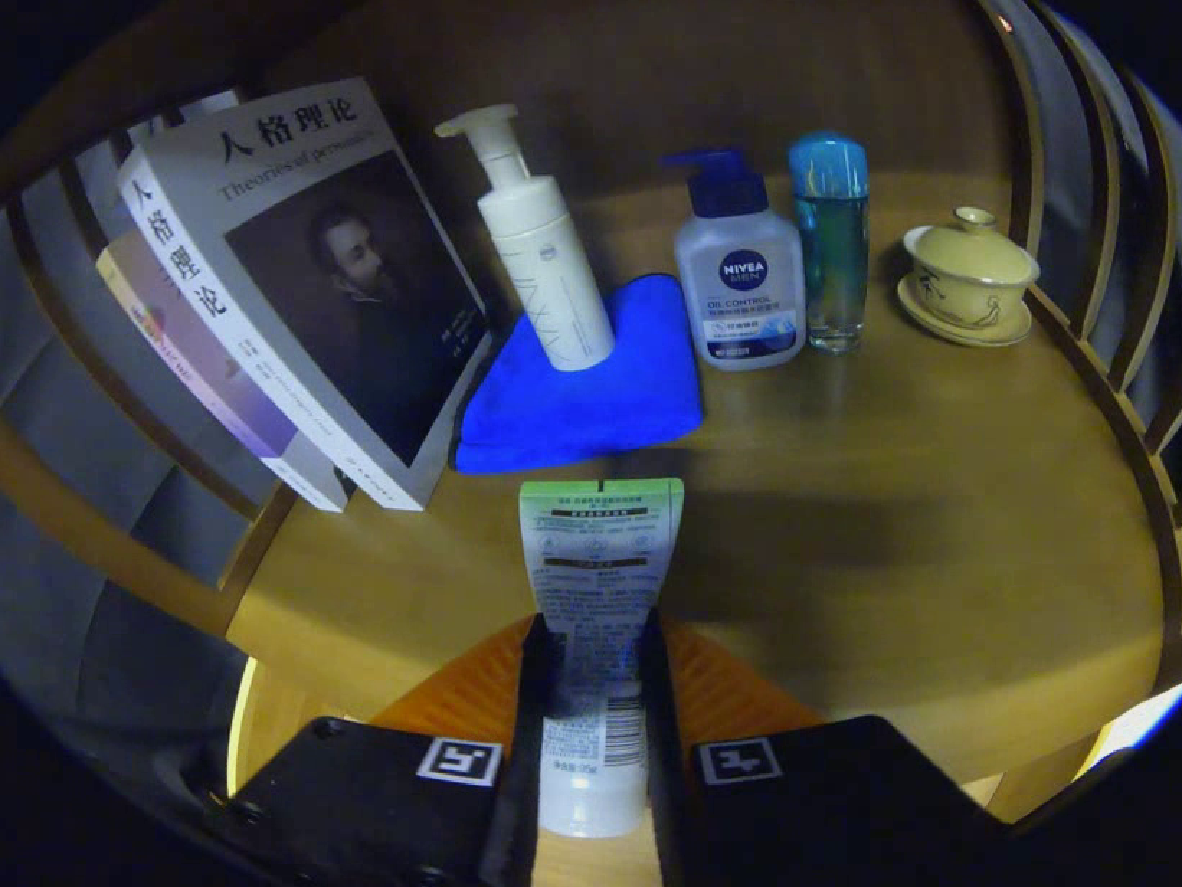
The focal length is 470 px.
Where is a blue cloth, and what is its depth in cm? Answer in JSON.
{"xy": [552, 416], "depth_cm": 24.1}
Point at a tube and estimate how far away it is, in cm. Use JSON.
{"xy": [589, 575], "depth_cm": 12.7}
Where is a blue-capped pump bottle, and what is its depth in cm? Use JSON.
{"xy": [737, 239], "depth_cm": 18.4}
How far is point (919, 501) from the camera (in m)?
0.169
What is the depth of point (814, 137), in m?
0.146
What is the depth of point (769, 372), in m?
0.248
